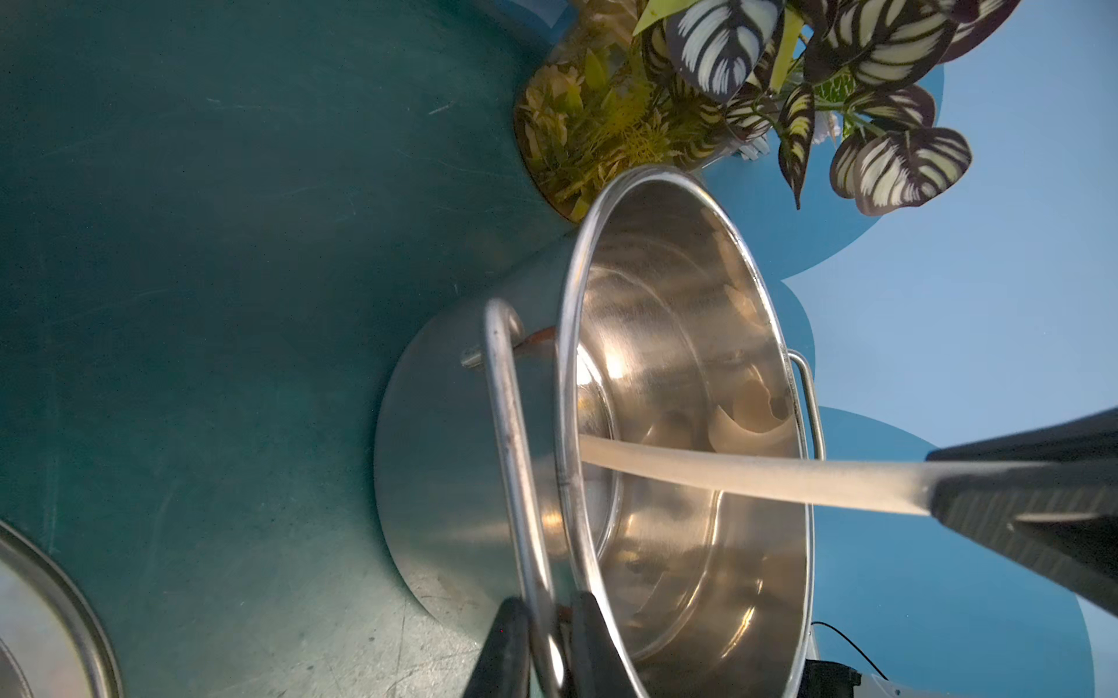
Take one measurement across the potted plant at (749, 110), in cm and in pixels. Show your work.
Actual size ≈ 29.1 cm
Edge pixels: (516, 110), (935, 110)
Apparent size = 935 - 516 = 419 px
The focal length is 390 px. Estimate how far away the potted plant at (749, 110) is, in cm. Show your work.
Distance = focal length * actual size / apparent size = 390 * 29.1 / 419 = 27.1 cm
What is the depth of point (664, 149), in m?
0.323
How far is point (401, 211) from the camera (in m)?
0.266
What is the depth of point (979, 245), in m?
0.521
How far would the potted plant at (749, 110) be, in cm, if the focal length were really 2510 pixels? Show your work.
Distance = focal length * actual size / apparent size = 2510 * 29.1 / 419 = 174.3 cm
